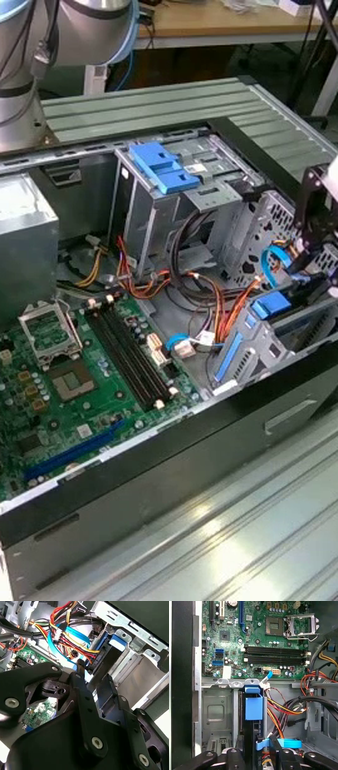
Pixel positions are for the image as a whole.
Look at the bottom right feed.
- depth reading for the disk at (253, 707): 6.4 inches
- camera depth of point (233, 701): 6.3 inches
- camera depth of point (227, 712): 12.0 inches
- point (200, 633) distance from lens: 5.5 inches
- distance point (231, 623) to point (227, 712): 7.5 inches
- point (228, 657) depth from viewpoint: 11.5 inches
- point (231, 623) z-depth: 11.6 inches
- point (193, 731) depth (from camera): 5.3 inches
